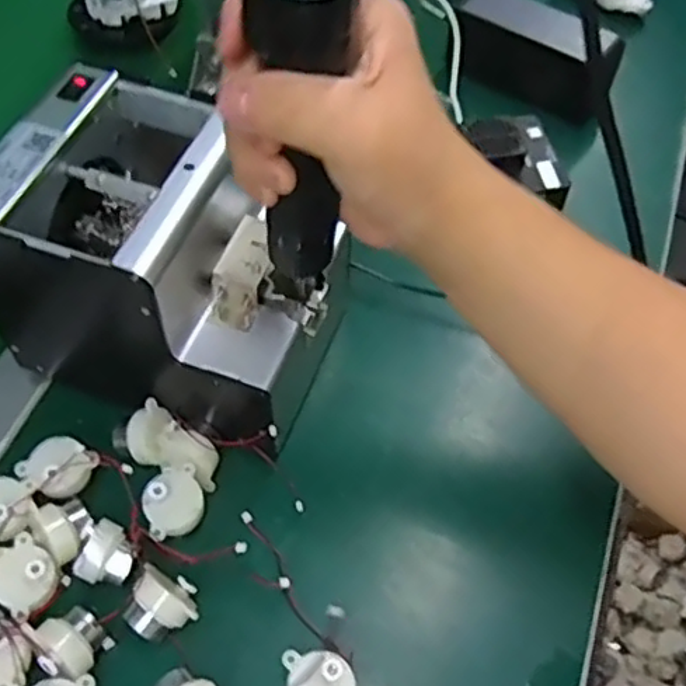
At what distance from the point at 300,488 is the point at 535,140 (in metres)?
0.300

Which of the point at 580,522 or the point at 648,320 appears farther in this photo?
the point at 580,522

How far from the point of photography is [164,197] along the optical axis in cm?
38.3

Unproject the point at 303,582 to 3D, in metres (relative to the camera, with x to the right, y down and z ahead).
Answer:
(-0.021, 0.131, 0.421)

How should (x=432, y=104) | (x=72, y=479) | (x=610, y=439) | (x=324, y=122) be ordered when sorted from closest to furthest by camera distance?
(x=324, y=122) < (x=432, y=104) < (x=610, y=439) < (x=72, y=479)

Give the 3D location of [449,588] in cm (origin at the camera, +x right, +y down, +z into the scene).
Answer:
(5.8, 13.4, 42.4)

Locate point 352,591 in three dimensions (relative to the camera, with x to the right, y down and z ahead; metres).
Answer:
(0.005, 0.135, 0.420)

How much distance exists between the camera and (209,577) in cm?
41.4

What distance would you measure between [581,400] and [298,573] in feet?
0.580

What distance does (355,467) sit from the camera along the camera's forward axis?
18.09 inches

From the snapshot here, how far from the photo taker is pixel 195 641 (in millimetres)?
396

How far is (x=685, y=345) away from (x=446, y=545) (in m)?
0.171

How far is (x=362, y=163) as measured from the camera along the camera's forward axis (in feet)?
0.993

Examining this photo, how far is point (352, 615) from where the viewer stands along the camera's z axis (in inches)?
16.24

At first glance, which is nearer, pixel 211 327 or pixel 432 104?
pixel 432 104

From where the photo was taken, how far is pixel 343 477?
456mm

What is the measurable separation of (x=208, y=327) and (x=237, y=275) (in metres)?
0.032

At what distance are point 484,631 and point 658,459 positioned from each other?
0.128 metres

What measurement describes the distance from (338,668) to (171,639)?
0.294 feet

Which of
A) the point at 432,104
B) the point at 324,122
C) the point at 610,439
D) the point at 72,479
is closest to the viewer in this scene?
the point at 324,122

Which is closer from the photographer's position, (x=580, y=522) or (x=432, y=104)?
(x=432, y=104)

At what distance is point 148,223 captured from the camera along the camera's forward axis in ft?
1.235

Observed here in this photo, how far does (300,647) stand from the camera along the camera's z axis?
0.400 metres
